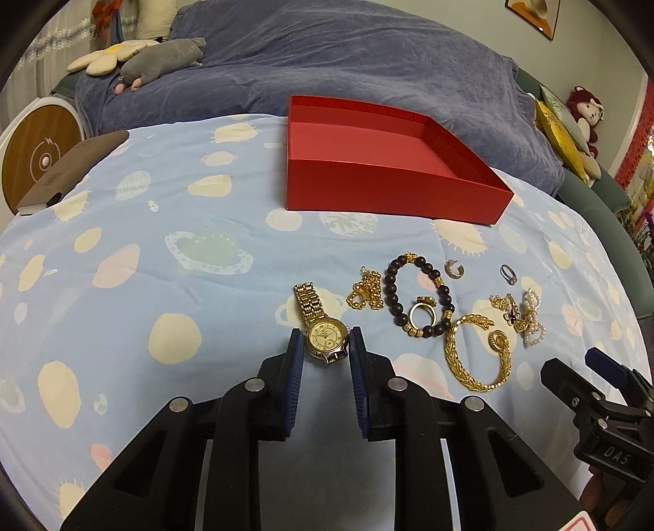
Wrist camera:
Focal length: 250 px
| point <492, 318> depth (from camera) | 6.8 inches |
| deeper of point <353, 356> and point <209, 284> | point <209, 284> |
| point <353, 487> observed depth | 3.6 inches |
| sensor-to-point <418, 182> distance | 7.9 inches |
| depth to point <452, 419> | 2.4 inches |
